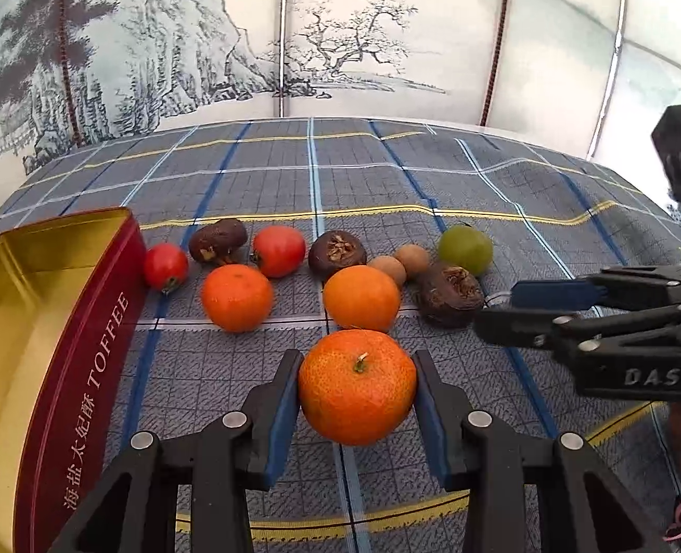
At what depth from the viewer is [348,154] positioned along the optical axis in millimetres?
371

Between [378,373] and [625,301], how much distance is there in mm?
155

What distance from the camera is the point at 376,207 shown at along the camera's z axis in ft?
0.894

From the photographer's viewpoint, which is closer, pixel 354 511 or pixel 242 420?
pixel 242 420

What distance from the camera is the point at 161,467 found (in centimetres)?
5.9

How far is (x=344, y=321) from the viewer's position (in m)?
0.156

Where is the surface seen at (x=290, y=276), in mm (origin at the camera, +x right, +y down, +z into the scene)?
(-32, 0, 203)

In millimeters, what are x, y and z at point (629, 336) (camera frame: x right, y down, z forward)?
(99, 21, 75)

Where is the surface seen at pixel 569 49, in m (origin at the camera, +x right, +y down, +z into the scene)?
(0.615, -0.627, 0.536)

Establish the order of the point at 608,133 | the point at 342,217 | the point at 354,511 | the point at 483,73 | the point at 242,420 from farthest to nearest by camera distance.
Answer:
the point at 608,133
the point at 483,73
the point at 342,217
the point at 354,511
the point at 242,420

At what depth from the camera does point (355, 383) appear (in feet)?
0.295

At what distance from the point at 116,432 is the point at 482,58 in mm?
868

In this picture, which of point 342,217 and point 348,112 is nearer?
point 342,217

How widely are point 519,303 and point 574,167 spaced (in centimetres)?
50.1

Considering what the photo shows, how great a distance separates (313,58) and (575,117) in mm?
775

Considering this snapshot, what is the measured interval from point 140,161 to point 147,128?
0.928ft

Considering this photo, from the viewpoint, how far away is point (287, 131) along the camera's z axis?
17.32 inches

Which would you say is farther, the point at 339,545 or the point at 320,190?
the point at 320,190

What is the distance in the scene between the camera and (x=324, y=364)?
9.5 cm

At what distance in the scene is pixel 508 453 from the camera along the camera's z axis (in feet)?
0.188

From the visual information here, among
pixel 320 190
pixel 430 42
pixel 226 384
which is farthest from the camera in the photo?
pixel 430 42

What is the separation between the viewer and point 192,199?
0.279m

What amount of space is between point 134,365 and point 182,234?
121 millimetres
